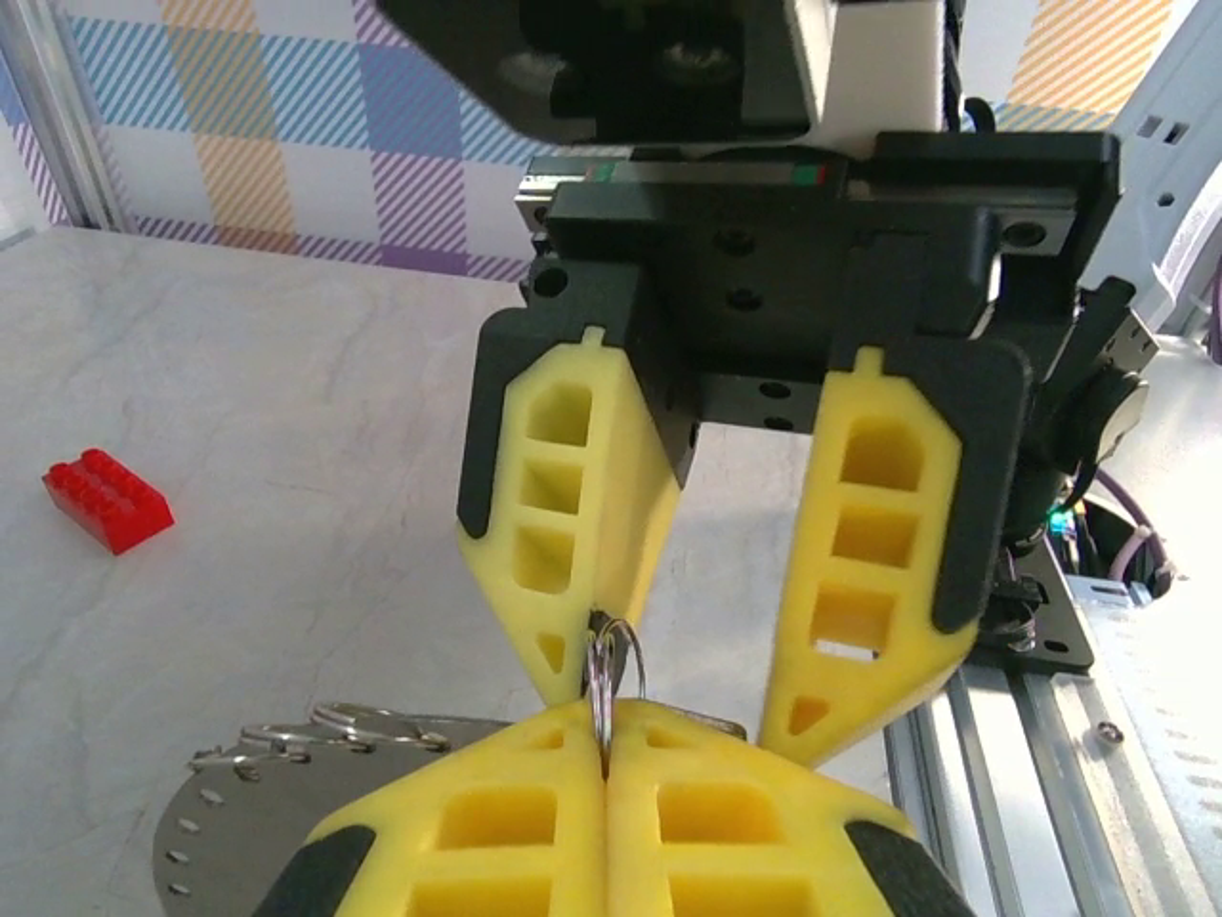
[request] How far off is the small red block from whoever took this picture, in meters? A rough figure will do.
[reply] about 0.37 m
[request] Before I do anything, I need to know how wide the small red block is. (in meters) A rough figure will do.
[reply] about 0.03 m
